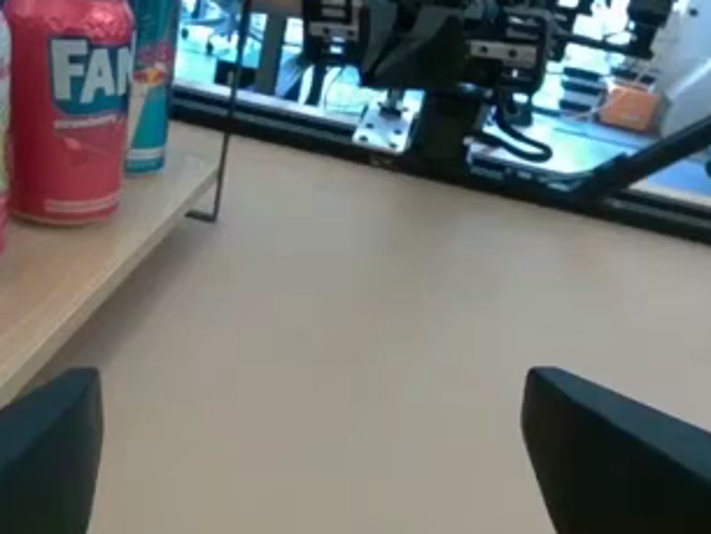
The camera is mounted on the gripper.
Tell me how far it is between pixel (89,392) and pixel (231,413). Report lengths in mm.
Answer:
It comes to 276 mm.
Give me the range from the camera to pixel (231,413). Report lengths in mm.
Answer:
Looks like 364 mm.
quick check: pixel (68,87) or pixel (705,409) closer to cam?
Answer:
I'd say pixel (68,87).
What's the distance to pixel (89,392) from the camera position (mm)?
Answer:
Roughly 95 mm.
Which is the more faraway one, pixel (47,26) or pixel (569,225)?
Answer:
Pixel (569,225) is farther.
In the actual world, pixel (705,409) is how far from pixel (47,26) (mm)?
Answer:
I get 417 mm.
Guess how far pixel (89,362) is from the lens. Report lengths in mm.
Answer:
I'd say 372 mm.
